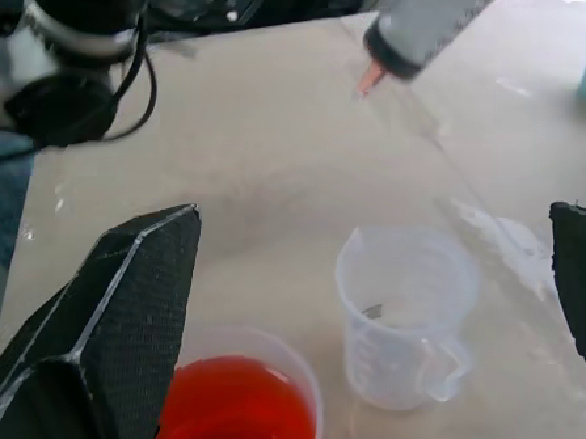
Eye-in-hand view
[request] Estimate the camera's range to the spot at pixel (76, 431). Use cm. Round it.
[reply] Roughly 7 cm from the viewpoint.
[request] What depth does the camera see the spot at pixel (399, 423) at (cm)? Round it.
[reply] 30 cm.
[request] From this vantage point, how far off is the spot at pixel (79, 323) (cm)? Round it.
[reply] It's roughly 7 cm from the lens.
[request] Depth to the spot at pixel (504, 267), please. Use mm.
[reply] That's 371 mm.
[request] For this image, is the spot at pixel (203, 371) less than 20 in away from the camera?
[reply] Yes.
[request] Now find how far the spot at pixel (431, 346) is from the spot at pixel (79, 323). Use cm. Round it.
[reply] They're about 22 cm apart.
